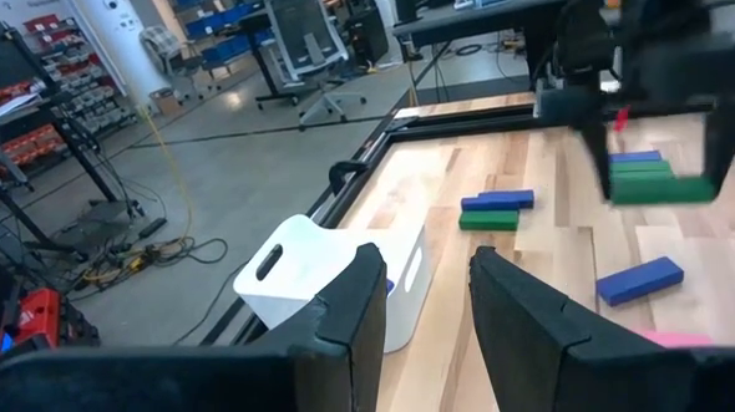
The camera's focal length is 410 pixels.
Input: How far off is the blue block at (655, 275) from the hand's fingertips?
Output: 369 mm
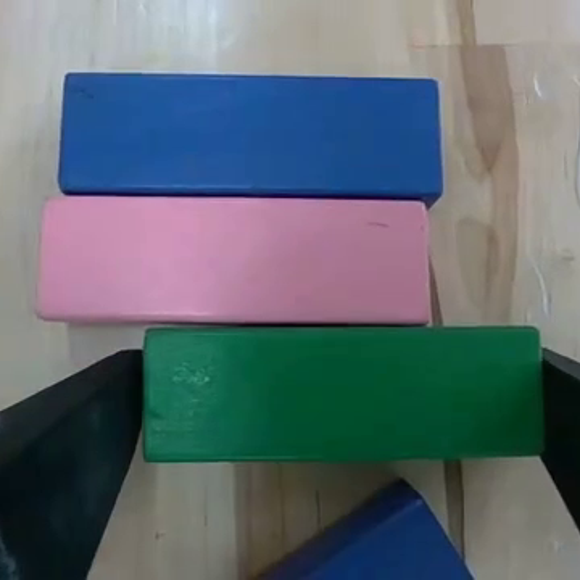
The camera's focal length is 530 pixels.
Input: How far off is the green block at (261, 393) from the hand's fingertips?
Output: 25 mm
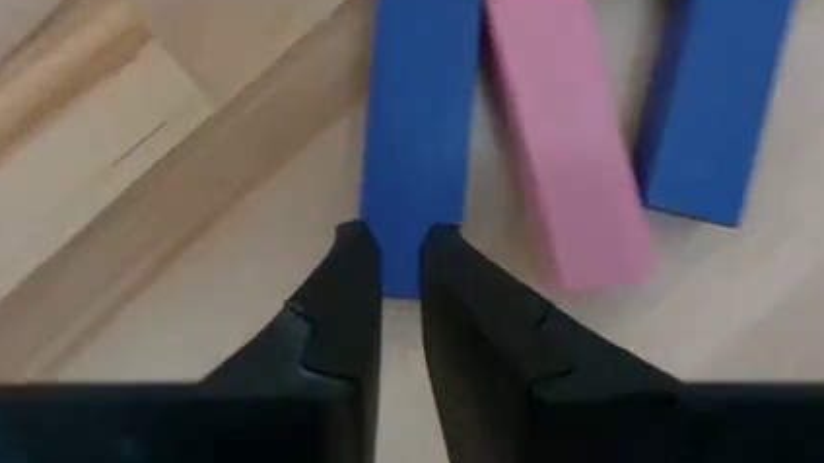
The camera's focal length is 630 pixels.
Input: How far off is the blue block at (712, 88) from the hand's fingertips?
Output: 91 mm
